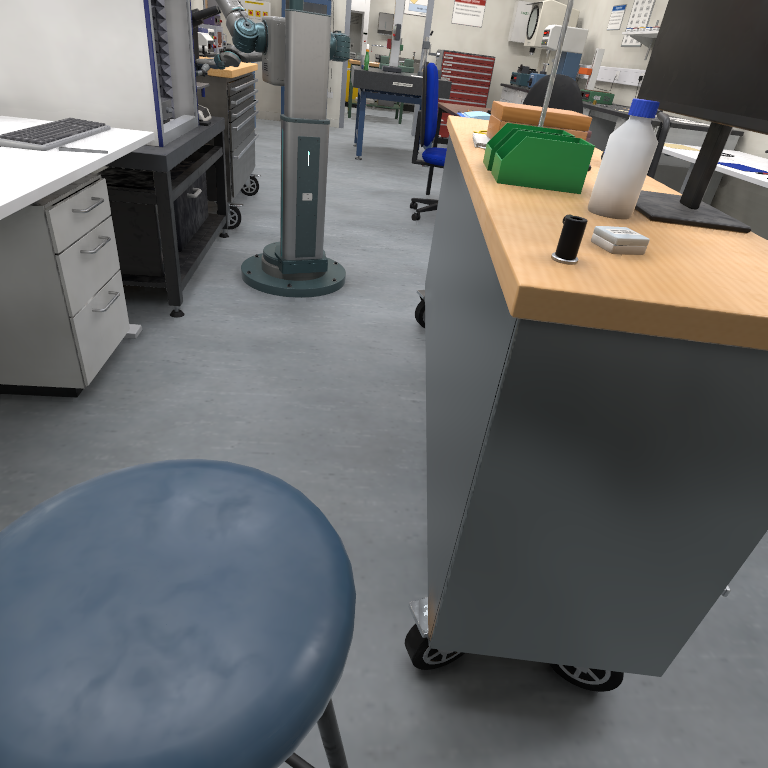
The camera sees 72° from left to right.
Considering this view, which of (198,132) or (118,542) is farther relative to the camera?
(198,132)

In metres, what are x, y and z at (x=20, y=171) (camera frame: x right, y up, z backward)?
(-0.836, 0.489, -1.209)

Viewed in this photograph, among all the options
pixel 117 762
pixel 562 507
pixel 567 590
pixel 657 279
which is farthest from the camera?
pixel 567 590

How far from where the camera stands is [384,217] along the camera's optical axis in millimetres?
3950

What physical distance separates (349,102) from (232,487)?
976.9 centimetres

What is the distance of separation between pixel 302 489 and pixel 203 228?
194.1 centimetres

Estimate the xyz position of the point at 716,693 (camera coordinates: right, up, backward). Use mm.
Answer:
(699, -651, -1106)

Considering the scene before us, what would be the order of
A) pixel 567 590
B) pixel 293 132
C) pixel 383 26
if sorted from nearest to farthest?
pixel 567 590, pixel 293 132, pixel 383 26

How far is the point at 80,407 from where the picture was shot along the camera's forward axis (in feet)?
5.47

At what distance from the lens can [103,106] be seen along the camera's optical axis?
6.309 feet

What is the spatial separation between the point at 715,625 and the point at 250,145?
3545 mm

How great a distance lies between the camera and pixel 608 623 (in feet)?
2.83

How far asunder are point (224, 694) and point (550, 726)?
93.9cm

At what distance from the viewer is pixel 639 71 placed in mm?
5066

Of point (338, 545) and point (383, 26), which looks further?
point (383, 26)

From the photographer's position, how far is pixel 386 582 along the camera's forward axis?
1245mm

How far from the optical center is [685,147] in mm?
3532

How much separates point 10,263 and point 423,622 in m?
1.42

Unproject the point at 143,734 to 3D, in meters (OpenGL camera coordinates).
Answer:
(-0.135, -0.196, -0.294)

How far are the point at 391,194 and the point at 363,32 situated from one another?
727.4 cm

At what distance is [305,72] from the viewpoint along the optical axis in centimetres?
214.9

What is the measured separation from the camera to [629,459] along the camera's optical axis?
2.234ft

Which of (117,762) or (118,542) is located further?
(118,542)
